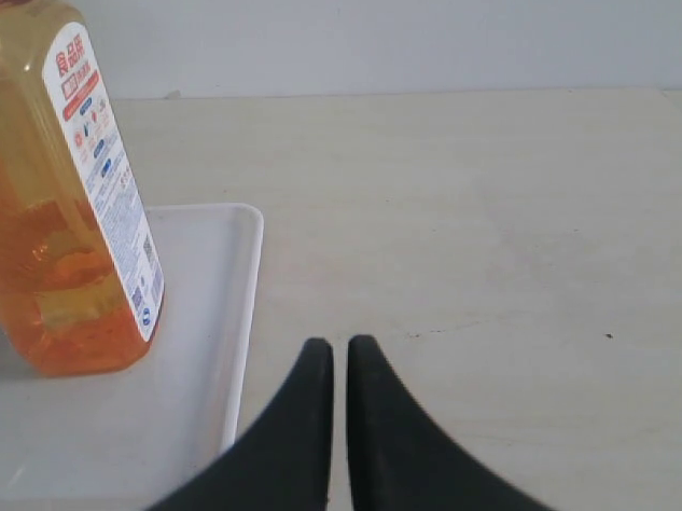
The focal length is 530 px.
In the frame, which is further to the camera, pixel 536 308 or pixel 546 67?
pixel 546 67

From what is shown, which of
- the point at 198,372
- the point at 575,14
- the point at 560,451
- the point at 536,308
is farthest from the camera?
the point at 575,14

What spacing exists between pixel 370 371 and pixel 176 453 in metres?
0.22

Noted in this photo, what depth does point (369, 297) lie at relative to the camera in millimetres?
375

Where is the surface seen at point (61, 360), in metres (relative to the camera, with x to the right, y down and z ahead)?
(-0.159, 0.060, 0.309)

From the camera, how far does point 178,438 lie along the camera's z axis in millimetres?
293

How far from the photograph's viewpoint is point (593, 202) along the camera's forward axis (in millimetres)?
457

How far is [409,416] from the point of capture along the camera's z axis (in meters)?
0.09

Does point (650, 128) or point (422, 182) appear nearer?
point (422, 182)

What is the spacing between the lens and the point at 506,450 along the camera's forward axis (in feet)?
0.93

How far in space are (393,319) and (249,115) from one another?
36.8 cm

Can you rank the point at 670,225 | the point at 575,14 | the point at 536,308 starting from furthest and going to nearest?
1. the point at 575,14
2. the point at 670,225
3. the point at 536,308

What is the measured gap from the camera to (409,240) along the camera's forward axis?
42.4cm

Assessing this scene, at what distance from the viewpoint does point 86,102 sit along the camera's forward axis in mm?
243

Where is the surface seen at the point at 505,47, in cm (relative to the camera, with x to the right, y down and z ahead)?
(19.3, -24.2, 61.5)

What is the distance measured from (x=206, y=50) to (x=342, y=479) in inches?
20.75

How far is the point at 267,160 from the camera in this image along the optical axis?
0.54 metres

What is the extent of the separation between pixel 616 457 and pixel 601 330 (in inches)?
3.55

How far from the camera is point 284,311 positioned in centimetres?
36.7

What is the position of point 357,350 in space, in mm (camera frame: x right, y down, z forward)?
(3, 19, 108)

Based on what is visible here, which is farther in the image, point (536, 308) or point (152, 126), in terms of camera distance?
point (152, 126)

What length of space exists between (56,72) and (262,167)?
308 mm

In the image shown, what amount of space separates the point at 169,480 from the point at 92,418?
0.06 metres
